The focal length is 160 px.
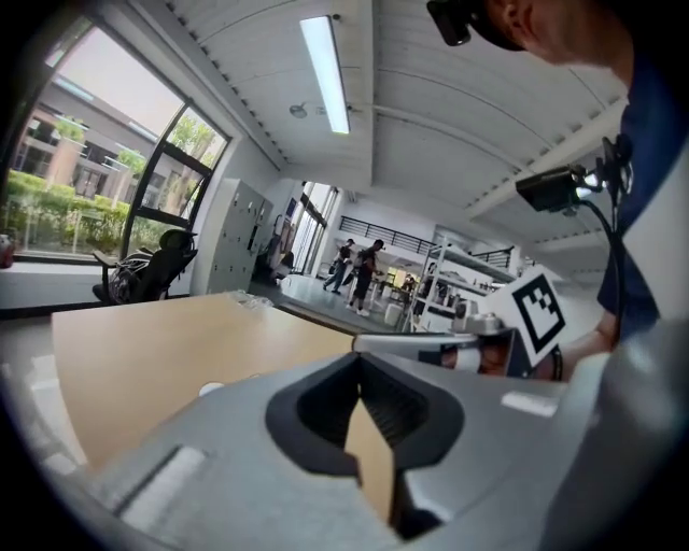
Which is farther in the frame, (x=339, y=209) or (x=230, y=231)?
(x=339, y=209)

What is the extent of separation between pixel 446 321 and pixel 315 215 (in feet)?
12.550

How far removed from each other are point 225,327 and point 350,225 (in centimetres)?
410.6

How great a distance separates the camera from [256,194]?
2.072 metres

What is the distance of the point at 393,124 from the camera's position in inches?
54.74

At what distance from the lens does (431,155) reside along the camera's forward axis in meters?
1.659

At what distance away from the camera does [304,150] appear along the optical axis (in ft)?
7.540

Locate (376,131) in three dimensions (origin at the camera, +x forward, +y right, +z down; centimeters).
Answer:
(154.4, 31.6, -165.4)

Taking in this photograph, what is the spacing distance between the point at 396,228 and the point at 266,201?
10.557ft

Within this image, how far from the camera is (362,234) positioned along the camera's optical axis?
4.279 meters

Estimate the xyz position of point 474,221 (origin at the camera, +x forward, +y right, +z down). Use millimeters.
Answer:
(2438, 2265, -915)

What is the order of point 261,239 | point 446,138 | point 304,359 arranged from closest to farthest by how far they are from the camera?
point 304,359
point 446,138
point 261,239

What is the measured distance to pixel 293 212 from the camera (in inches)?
152.05

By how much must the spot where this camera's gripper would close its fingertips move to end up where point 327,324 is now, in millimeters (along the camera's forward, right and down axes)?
(2342, -347, 783)

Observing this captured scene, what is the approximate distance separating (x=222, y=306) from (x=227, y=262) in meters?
1.659

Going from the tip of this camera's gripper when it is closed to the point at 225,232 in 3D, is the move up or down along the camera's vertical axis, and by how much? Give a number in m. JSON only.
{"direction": "up", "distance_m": 0.553}

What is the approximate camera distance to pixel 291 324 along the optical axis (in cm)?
79.4

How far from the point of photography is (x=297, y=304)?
2810 millimetres

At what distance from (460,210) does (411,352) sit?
3.293 metres

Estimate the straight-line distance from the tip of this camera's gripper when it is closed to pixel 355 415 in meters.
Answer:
0.398

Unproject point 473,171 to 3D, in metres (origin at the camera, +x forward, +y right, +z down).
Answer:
(1.588, 1.602, -1.297)

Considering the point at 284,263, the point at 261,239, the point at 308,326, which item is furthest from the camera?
the point at 284,263

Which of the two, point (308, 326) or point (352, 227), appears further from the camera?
point (352, 227)

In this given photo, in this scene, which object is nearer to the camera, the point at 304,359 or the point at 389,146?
the point at 304,359

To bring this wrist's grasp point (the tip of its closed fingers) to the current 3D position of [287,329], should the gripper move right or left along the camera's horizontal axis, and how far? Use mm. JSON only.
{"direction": "left", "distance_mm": 304}

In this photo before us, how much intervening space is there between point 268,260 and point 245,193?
58.83 inches

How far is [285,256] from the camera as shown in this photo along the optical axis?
3795 mm
